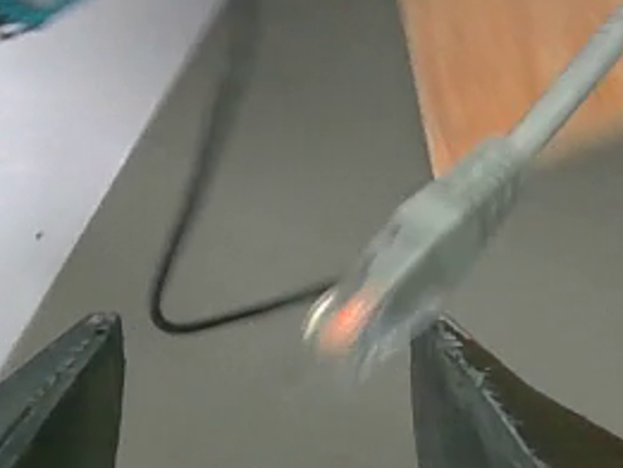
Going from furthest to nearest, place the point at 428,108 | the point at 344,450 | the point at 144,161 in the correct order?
1. the point at 144,161
2. the point at 428,108
3. the point at 344,450

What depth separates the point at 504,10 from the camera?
0.63 metres

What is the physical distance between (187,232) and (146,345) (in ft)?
0.30

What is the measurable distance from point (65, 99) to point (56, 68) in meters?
0.03

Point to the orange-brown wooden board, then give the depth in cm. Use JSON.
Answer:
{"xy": [531, 1], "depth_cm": 62.0}

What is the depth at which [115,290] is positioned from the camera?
2.393ft

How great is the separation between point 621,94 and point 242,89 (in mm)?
301

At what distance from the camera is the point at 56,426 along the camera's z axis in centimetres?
10.1

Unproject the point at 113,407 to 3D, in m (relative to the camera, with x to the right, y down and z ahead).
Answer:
(-0.029, 0.025, 0.136)

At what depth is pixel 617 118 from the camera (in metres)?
0.56

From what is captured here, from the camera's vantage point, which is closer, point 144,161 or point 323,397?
point 323,397

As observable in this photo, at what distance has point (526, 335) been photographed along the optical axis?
54.5cm

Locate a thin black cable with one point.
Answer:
(196, 196)

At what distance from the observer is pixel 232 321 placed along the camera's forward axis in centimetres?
65.9

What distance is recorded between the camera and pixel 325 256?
25.12 inches

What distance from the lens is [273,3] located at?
0.76 meters

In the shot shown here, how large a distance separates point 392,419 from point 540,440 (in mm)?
480

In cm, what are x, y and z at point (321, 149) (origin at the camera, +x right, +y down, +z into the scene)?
(0.6, -6.1, 67.5)
